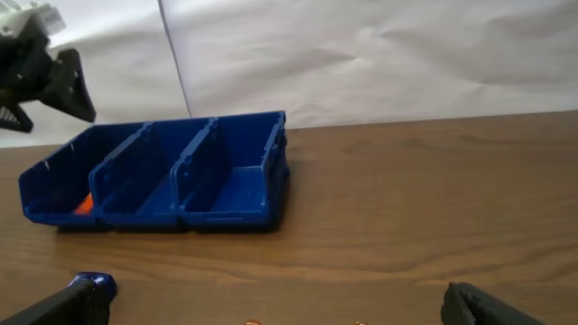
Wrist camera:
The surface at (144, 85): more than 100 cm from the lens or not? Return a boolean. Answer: false
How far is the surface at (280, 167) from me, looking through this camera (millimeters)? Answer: about 433 mm
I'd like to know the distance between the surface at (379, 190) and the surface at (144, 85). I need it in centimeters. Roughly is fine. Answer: about 43 cm
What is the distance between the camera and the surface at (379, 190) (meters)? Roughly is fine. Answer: about 0.44 m
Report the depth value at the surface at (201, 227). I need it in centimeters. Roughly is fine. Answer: about 40 cm
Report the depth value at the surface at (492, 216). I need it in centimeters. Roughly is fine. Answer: about 37 cm
